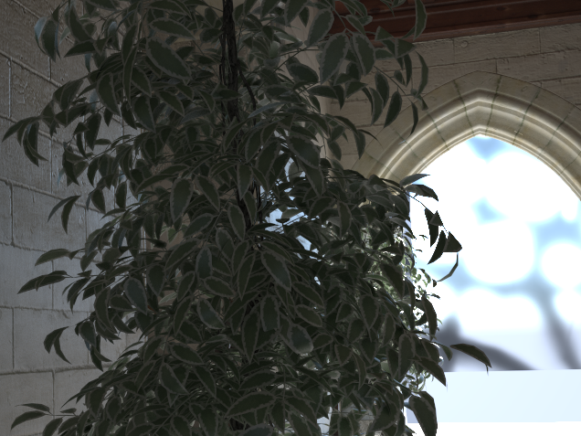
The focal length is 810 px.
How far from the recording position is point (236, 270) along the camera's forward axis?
1108 millimetres

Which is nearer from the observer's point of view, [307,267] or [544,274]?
[307,267]

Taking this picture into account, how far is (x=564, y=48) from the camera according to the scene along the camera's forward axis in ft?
18.2

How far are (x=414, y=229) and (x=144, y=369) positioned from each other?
6.51 meters

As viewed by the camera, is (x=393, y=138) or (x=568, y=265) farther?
(x=568, y=265)

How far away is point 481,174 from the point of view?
741 centimetres

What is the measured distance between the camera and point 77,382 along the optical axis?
1.96m

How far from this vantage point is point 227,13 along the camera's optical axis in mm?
1392

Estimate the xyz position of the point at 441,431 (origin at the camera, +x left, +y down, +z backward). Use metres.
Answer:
(-1.41, 2.00, -7.44)

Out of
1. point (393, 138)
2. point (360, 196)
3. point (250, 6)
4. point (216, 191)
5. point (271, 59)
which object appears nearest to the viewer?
point (216, 191)

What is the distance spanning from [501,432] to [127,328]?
21.7 ft

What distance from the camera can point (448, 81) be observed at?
5.70 m

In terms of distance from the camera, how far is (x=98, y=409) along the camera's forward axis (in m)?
1.06

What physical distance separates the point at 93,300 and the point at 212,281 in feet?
3.47

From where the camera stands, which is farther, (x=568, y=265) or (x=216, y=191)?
(x=568, y=265)

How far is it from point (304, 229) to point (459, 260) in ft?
20.0

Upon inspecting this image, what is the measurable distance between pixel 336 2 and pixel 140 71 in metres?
4.65

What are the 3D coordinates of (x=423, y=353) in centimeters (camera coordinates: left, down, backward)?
(-21, 21, -125)

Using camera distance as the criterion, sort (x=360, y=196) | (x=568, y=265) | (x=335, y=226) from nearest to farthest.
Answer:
(x=360, y=196), (x=335, y=226), (x=568, y=265)

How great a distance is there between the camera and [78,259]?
202cm

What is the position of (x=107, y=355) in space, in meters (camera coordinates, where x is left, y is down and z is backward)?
(0.49, 0.37, -2.13)

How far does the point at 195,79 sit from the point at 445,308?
626cm

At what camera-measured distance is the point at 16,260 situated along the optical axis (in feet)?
5.75
